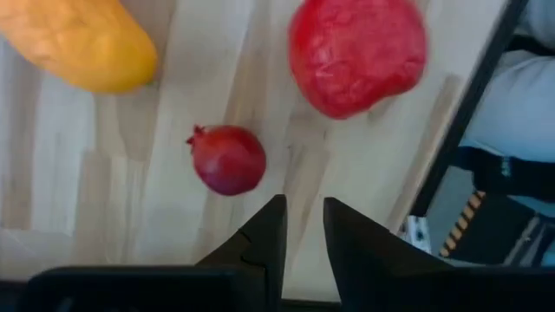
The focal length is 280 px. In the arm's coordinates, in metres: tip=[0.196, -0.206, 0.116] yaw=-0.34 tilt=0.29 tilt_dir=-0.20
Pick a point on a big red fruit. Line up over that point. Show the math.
Big red fruit: at (359, 48)
Going straight down, the gripper lands at: (261, 152)
Gap right in the picture ≈ 0.040 m
Gap up in the picture ≈ 0.061 m
Picture right, in the arm's axes = (cos(yaw), sin(yaw)) = (cos(-0.34), sin(-0.34)) = (0.943, -0.333)
Picture up, in the arm's axes = (-sin(yaw), cos(yaw)) = (0.333, 0.943)
Move = gap right · picture right + gap up · picture up = 0.040 · (0.943, -0.333) + 0.061 · (0.333, 0.943) = (0.058, 0.044) m
Goal = tip + move = (0.196, -0.206) + (0.058, 0.044) = (0.254, -0.162) m
Distance to move = √(0.058² + 0.044²) = 0.073 m
Lined up already (within 0.02 m)? 0.073 ≥ 0.02, so no
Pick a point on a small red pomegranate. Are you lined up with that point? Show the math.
Small red pomegranate: at (228, 152)
Going straight down, the gripper lands at: (261, 152)
Gap right in the picture ≈ -0.023 m
Gap up in the picture ≈ 0.004 m
Picture right, in the arm's axes = (cos(yaw), sin(yaw)) = (cos(-0.34), sin(-0.34)) = (0.943, -0.333)
Picture up, in the arm's axes = (-sin(yaw), cos(yaw)) = (0.333, 0.943)
Move = gap right · picture right + gap up · picture up = -0.023 · (0.943, -0.333) + 0.004 · (0.333, 0.943) = (-0.020, 0.011) m
Goal = tip + move = (0.196, -0.206) + (-0.020, 0.011) = (0.176, -0.195) m
Distance to move = √((-0.020)² + 0.011²) = 0.023 m
Lined up (within 0.02 m)? 0.023 ≥ 0.02, so no
